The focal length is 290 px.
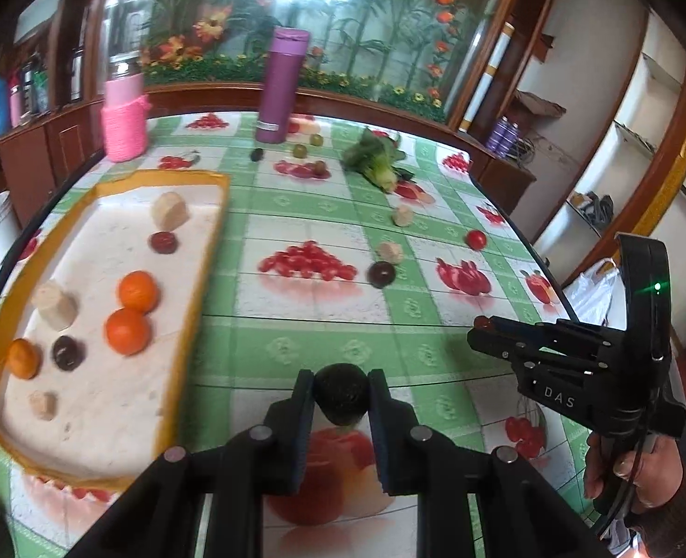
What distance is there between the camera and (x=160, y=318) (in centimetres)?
18.7

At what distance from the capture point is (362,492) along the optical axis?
144 mm

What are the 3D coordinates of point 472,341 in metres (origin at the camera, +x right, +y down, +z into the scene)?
(0.098, 0.046, 0.197)

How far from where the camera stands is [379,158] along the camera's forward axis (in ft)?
1.385

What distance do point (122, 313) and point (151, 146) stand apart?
39.8cm

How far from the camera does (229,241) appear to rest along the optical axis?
266 millimetres

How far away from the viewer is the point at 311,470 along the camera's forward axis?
14.7 centimetres

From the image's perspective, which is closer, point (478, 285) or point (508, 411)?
point (508, 411)

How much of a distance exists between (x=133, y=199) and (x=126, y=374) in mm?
219

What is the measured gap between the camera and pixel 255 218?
0.302 metres

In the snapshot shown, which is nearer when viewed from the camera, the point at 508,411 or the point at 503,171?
the point at 508,411

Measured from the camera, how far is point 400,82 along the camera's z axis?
114.1cm

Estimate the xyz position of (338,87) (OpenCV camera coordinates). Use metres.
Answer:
(-0.016, -0.867, 1.084)

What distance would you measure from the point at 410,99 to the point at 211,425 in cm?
149.0

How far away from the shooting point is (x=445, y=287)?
1.021ft

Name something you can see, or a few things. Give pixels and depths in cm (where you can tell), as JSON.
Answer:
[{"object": "purple bottle", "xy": [281, 91], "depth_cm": 40.1}, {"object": "yellow-rimmed tray", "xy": [199, 281], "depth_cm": 16.8}, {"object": "dark round fruit", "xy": [341, 393], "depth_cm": 10.3}, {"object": "pink knitted jar", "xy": [125, 119]}]

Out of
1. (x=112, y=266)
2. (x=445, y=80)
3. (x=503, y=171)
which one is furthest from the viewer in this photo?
(x=503, y=171)

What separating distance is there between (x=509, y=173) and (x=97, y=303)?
1.728m
